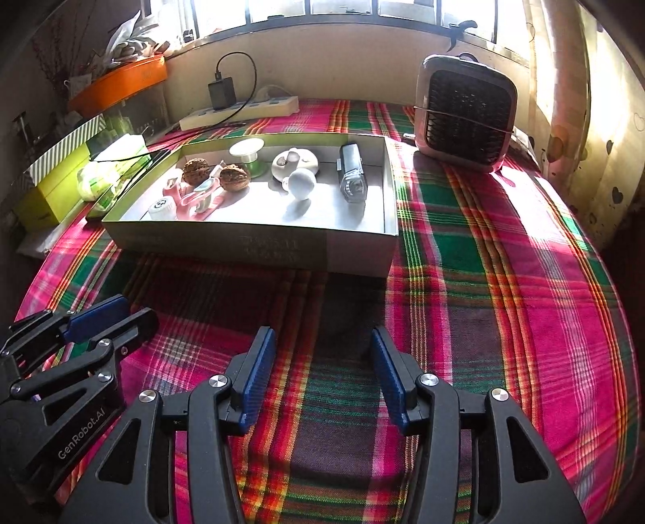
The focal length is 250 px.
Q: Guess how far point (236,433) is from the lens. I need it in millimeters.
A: 63
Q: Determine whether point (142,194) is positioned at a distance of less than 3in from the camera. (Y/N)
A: N
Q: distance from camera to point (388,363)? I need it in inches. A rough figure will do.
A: 3
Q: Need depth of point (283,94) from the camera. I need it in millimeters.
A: 440
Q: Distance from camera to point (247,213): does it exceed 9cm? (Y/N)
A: Y
